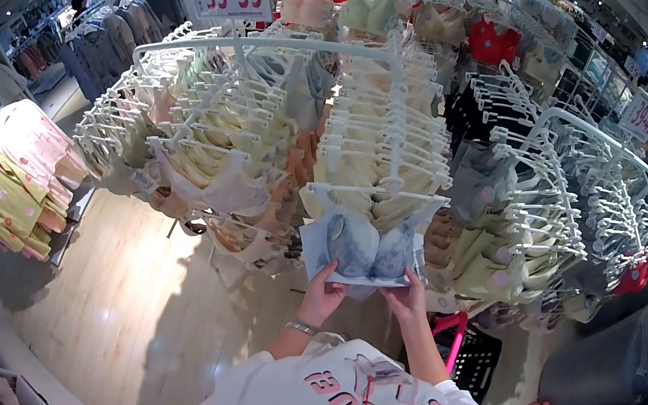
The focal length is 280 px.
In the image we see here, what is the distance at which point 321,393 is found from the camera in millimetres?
275

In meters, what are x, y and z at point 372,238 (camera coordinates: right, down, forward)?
(0.093, 0.068, 0.512)

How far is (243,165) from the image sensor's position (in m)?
0.530

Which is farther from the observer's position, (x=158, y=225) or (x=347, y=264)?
(x=158, y=225)

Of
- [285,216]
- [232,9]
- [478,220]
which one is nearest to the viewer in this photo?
[232,9]

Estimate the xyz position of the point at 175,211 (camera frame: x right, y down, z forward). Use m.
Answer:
(-0.581, 0.035, 0.967)

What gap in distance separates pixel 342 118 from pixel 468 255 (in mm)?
434

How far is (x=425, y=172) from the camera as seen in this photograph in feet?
1.693

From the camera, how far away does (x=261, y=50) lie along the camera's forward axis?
0.726 metres

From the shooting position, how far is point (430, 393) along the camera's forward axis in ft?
0.970

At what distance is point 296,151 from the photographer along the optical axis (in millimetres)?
981

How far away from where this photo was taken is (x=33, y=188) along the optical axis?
96.7 centimetres

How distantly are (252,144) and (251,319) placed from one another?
1.173 meters

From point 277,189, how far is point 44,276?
2323 millimetres

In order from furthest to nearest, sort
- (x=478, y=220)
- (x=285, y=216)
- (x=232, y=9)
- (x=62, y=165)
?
(x=62, y=165), (x=285, y=216), (x=478, y=220), (x=232, y=9)

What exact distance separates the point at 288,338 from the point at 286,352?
0.031m

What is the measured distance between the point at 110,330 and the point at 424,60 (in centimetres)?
221.1

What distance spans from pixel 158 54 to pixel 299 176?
2.309 feet

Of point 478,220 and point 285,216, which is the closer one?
point 478,220

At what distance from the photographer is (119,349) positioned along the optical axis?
118.9 cm

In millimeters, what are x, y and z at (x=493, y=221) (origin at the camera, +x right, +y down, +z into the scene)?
(391, 43, 542)

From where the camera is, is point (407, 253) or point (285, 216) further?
point (285, 216)

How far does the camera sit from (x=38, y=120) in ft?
3.254
